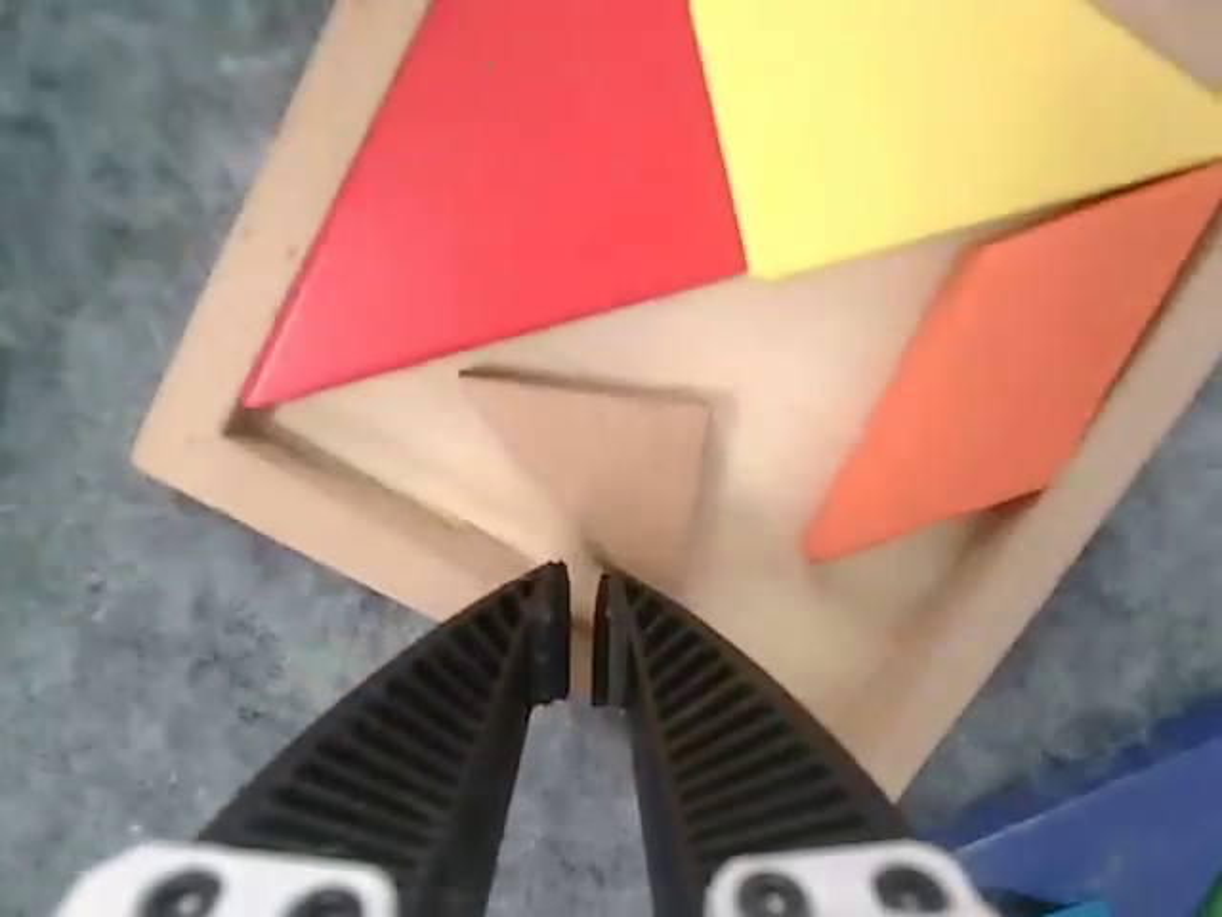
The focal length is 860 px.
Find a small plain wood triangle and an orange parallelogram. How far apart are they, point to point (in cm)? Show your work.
Small plain wood triangle: at (602, 461), depth ≈ 12.0 cm
Orange parallelogram: at (993, 373), depth ≈ 11.4 cm
Difference in the image plane ≈ 5.3 cm
Depth difference = 12.0 - 11.4 = 0.6 cm
Distance = √(difference in the image plane² + depth difference²) = √(5.3² + 0.6²) = 5.3 cm
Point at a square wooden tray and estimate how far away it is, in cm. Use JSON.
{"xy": [193, 449], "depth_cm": 11.1}
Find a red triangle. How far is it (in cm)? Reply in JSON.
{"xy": [518, 182], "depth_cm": 10.7}
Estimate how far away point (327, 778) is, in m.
0.083
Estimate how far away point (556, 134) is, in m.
0.106
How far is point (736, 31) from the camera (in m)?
0.104
